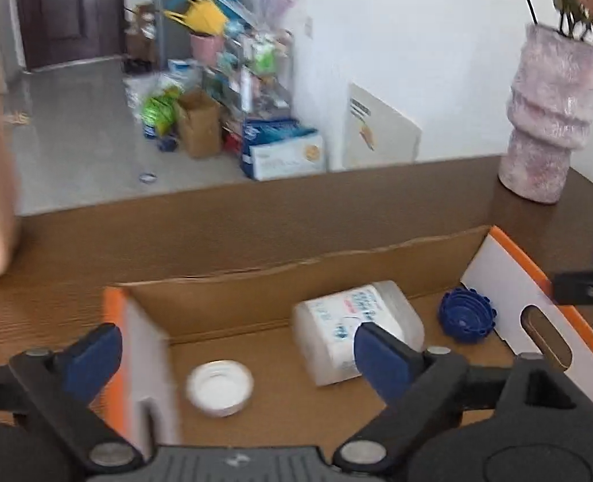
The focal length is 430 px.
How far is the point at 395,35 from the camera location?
1136mm

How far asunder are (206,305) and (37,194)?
1.979 meters

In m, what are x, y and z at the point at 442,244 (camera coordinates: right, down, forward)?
(0.124, 0.004, 0.349)

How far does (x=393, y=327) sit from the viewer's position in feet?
0.965

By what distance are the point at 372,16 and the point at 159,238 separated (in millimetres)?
1129

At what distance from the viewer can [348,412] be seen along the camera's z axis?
0.284 metres

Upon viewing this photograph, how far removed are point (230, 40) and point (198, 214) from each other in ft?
5.579

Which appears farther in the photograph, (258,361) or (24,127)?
(24,127)

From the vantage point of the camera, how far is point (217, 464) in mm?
58

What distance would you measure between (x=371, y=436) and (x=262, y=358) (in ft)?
0.837

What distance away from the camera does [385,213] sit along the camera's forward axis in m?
0.490

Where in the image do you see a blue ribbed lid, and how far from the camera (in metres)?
[465,313], 0.341 metres

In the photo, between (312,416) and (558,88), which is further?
(558,88)

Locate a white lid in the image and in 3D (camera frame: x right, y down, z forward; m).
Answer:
(219, 388), at (-0.050, 0.099, 0.274)

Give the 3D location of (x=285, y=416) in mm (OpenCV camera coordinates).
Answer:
(-5, 120, 277)

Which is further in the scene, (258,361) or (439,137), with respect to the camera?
(439,137)

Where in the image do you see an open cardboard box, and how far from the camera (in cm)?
(299, 285), 32.0 cm

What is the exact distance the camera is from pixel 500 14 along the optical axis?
760 millimetres

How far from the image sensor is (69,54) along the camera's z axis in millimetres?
3627

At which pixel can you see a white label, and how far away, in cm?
[340, 316], 30.0 cm

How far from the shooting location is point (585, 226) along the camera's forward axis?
507 millimetres
